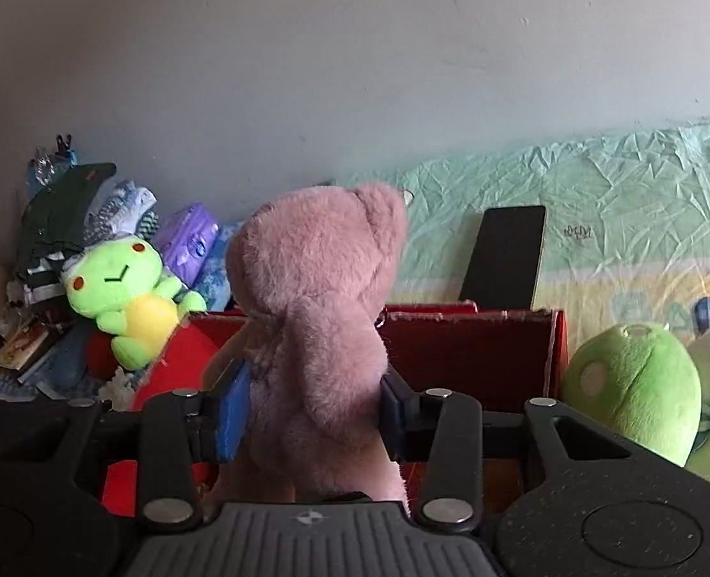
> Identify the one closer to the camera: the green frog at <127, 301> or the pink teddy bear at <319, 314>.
The pink teddy bear sits closer.
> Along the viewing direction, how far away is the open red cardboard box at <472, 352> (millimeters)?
Maybe 284 mm.
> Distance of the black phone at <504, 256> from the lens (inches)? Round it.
I'd estimate 18 in.
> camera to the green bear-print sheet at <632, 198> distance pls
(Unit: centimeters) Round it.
45 cm.
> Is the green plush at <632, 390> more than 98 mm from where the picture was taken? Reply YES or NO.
YES.
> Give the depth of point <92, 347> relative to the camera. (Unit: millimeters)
Depth: 592 mm.
